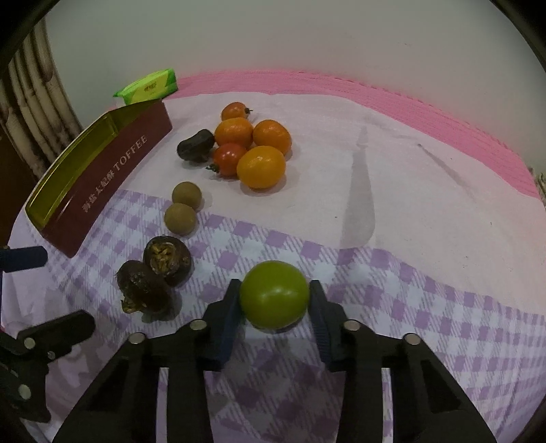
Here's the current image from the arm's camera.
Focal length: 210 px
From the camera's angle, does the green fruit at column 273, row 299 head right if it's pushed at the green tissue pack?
No.
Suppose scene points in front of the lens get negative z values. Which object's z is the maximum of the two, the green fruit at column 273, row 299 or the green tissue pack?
The green fruit.
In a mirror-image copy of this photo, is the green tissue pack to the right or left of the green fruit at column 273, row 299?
Right.
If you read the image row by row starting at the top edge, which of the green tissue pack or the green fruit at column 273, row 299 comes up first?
The green tissue pack.
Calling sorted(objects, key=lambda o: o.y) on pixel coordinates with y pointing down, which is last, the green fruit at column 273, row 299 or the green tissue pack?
The green fruit.
